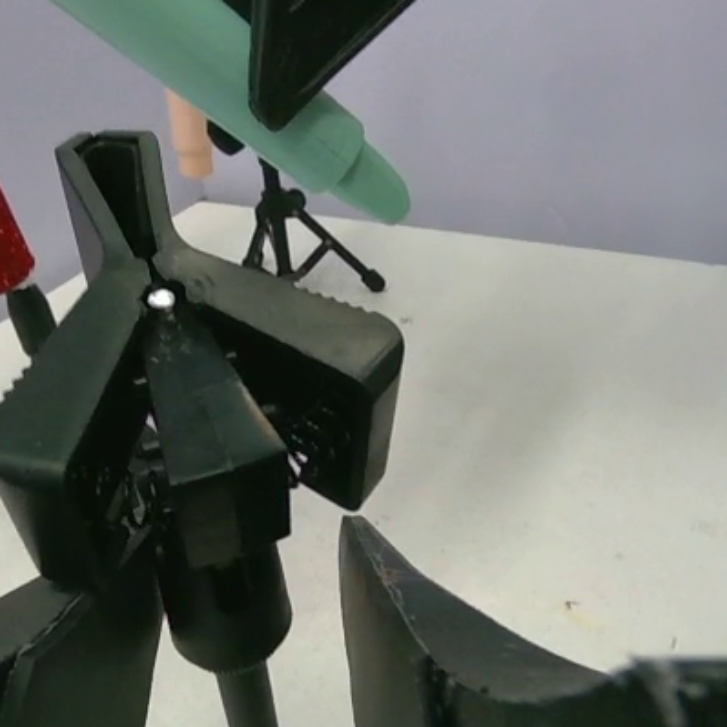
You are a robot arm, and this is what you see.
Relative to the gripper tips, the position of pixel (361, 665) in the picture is lower.
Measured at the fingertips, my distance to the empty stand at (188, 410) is 6.3 centimetres.
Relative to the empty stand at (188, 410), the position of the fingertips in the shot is lower.
